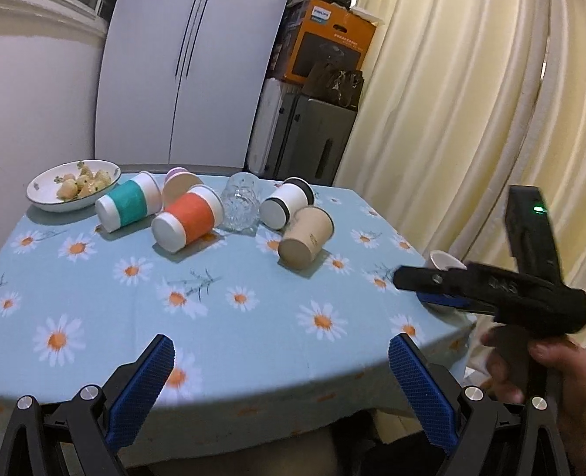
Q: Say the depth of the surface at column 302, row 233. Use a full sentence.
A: The surface at column 302, row 233 has a depth from the camera of 14.7 inches.
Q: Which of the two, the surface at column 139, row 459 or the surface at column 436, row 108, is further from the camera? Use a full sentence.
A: Comparing how far the surface at column 139, row 459 and the surface at column 436, row 108 are from the camera, the farther is the surface at column 436, row 108.
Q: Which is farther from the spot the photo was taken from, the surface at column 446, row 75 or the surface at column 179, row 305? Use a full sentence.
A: Of the surface at column 446, row 75 and the surface at column 179, row 305, the one farther from the camera is the surface at column 446, row 75.
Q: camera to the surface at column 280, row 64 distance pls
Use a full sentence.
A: The surface at column 280, row 64 appears at a camera distance of 51.8 inches.
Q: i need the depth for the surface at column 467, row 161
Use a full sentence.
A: The surface at column 467, row 161 is at a depth of 33.4 inches.
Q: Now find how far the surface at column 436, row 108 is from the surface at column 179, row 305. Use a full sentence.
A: A straight line from the surface at column 179, row 305 to the surface at column 436, row 108 would be 48.0 inches long.
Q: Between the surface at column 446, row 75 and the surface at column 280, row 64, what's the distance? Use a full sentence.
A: The direct distance between the surface at column 446, row 75 and the surface at column 280, row 64 works out to 35.2 inches.
